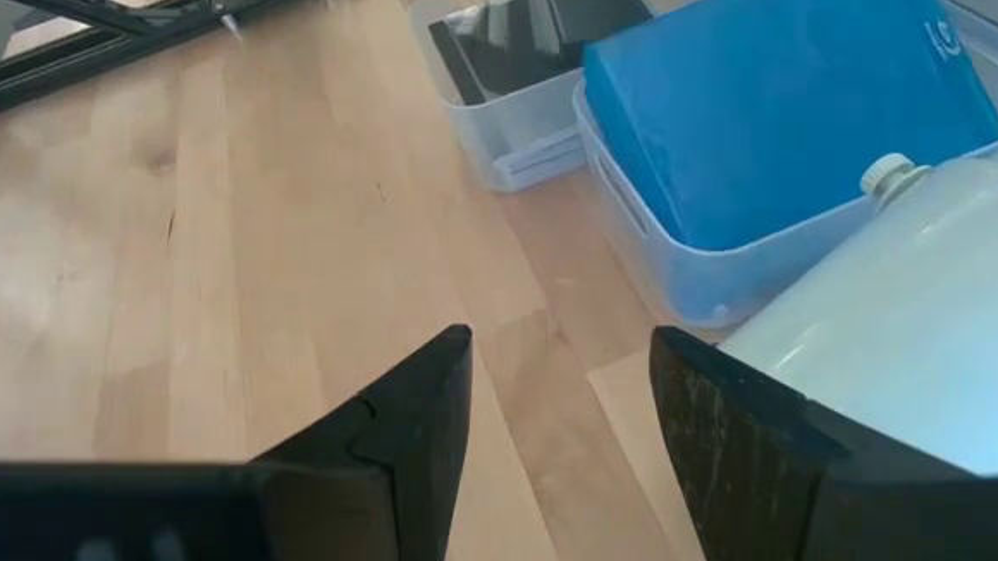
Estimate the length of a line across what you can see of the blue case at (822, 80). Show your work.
Physical span ≈ 18.3 cm
Edges: (621, 166), (950, 26)
Span in the image = √((950 − 621)² + (166 − 26)²) = 358 px
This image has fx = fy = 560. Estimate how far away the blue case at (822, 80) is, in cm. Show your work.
Depth = focal length × physical span ÷ span in the image = 560 × 18.3 ÷ 358 = 28.6 cm
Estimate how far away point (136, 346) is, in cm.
36.5
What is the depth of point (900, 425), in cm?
13.6
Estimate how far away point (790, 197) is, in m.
0.268
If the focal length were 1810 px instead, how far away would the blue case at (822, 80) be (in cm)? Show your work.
Depth = focal length × physical span ÷ span in the image = 1810 × 18.3 ÷ 358 = 92.5 cm
